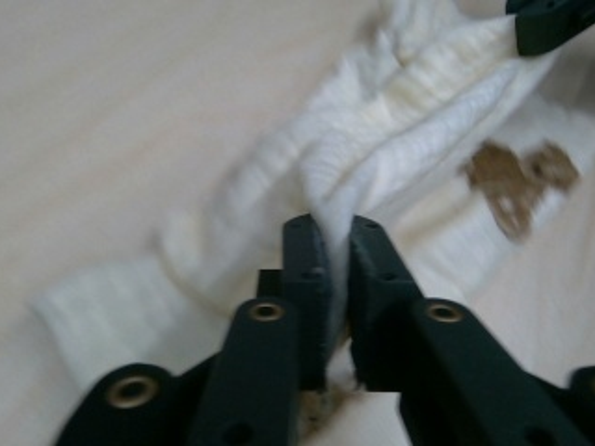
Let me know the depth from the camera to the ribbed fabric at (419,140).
155 millimeters
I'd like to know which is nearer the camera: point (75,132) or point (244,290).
point (244,290)
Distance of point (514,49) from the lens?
179 millimeters
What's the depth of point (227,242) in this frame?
152 millimeters
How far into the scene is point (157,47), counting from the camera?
210 millimeters
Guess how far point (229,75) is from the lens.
207 millimeters
